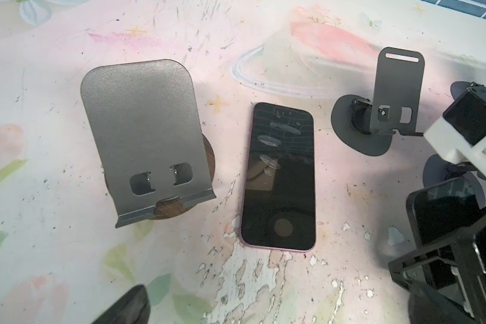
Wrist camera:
[request] I want to know the distance between the gripper fingertips and the phone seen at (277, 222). Answer in centimeters. Digits only.
[reply] 15.3
[request] I want to know the distance between the gripper fingertips and the grey stand seen at (139, 98). Answer in centimeters. Digits only.
[reply] 15.0
